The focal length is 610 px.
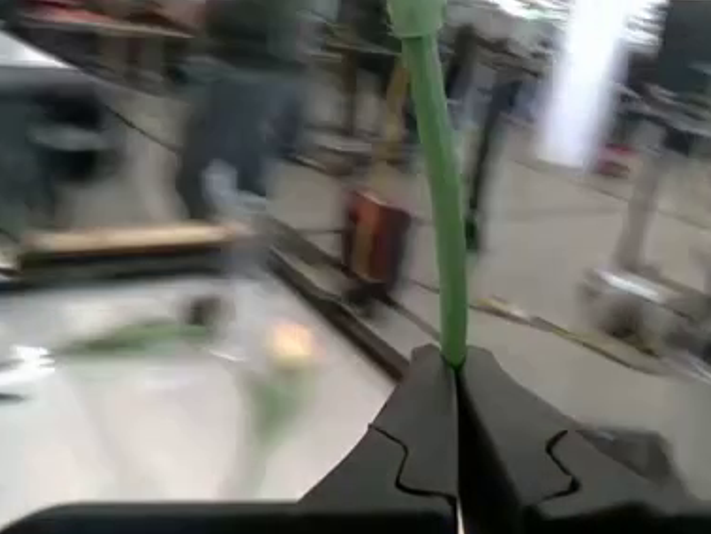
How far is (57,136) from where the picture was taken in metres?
0.335

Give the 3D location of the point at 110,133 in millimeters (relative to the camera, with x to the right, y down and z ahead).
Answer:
(-141, -77, 361)

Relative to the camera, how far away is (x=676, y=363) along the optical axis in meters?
2.540

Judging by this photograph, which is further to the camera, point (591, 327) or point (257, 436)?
point (591, 327)

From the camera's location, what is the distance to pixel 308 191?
4.182 meters

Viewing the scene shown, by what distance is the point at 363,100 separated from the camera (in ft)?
14.480

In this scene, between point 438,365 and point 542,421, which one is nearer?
point 542,421

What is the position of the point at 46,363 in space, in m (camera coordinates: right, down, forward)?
(-0.257, 0.081, 0.522)

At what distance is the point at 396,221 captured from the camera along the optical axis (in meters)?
2.719

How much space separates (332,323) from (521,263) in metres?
2.995

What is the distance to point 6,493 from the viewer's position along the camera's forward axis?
1.272ft

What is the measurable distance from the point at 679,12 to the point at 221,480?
2824 millimetres

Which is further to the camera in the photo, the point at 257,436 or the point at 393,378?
the point at 393,378

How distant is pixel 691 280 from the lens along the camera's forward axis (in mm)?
3069

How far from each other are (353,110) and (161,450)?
423.4cm

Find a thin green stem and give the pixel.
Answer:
[430, 157]

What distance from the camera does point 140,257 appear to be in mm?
715

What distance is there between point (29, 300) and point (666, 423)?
7.005 ft
